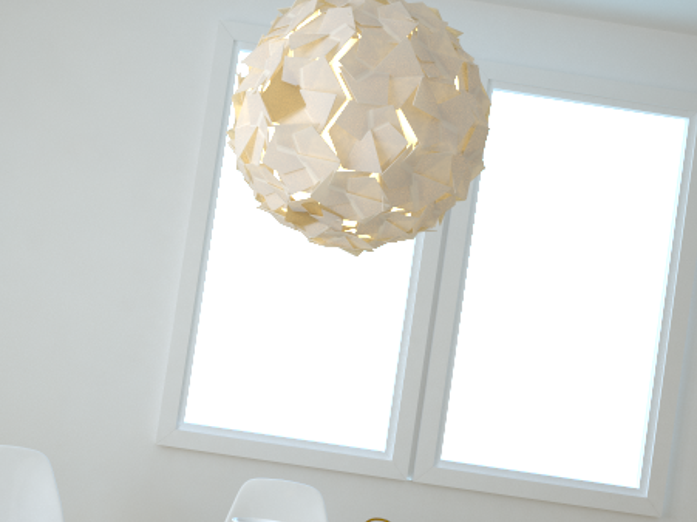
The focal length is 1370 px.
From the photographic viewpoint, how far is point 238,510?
14.1 ft

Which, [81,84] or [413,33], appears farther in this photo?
[81,84]

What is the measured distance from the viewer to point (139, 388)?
498cm

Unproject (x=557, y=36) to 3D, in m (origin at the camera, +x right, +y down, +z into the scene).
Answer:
(0.78, -0.84, 5.20)

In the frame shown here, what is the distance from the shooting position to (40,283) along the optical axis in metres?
4.96

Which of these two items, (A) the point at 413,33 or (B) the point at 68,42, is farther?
(B) the point at 68,42

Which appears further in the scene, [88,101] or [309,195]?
[88,101]

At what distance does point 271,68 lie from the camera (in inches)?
124

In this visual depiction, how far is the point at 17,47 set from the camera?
4991 mm

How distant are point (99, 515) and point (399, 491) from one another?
111 centimetres

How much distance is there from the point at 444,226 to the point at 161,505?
1.47 metres

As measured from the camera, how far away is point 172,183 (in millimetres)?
5028

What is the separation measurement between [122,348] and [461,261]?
1286 mm

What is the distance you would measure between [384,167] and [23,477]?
1737 mm

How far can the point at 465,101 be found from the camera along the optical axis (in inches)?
125

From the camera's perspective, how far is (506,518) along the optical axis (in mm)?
5099

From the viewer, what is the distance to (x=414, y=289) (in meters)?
5.08

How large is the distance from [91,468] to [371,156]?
2.34m

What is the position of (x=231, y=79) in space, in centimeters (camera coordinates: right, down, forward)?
(-44, -67, 504)

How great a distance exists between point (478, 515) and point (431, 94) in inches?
93.8

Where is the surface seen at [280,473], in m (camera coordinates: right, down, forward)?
(-0.25, 0.78, 5.02)
